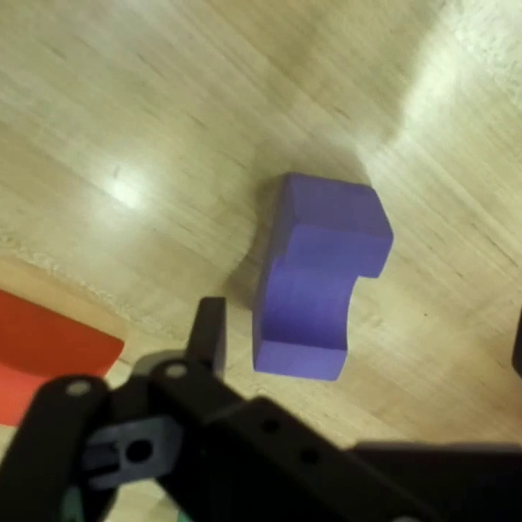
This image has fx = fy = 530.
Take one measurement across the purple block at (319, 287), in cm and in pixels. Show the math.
Actual size ≈ 8.0 cm
Endpoints: (298, 376), (345, 182)
Size in pixels = √((345 - 298)² + (376 - 182)²) = 200 px
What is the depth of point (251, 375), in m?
0.279
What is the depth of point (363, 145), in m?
0.208
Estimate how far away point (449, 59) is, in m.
0.190
